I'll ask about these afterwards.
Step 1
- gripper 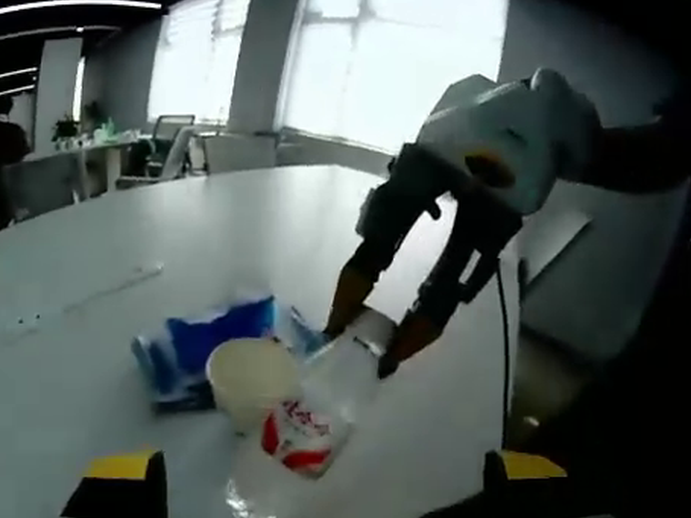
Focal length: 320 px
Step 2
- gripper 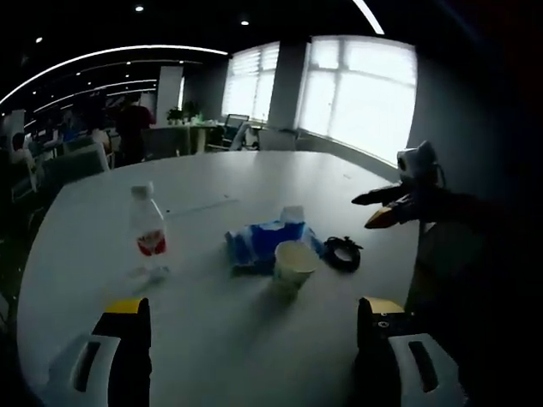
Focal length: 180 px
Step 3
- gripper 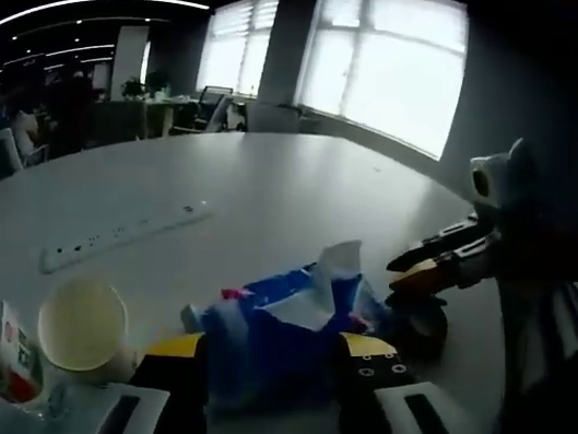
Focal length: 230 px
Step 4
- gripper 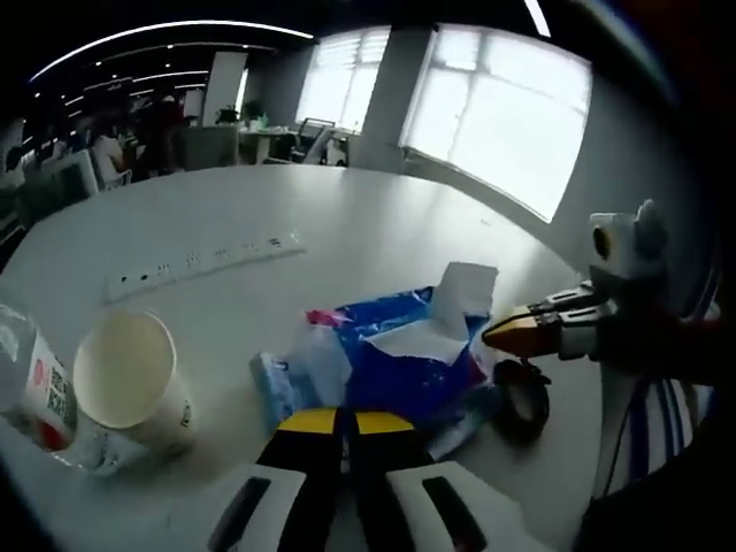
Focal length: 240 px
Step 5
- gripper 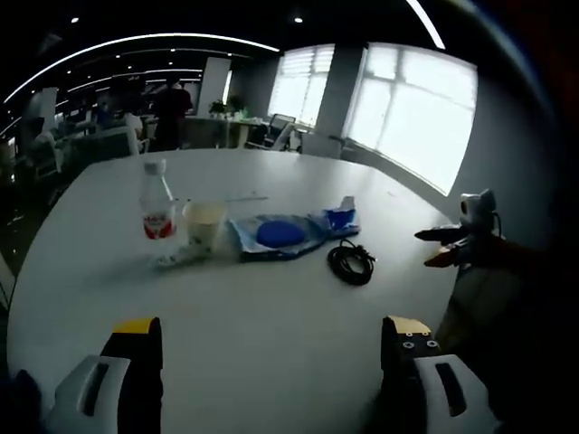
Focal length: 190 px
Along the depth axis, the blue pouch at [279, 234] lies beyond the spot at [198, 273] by 10 centimeters.
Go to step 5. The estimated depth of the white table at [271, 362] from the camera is 21 centimeters.
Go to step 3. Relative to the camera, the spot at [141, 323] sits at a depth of 18 centimeters.
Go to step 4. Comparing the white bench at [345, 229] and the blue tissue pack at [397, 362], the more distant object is the white bench.
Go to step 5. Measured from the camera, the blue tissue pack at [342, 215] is 48 centimeters away.
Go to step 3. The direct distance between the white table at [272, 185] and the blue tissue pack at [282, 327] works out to 38 centimeters.
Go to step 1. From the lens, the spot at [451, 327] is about 47 centimeters away.
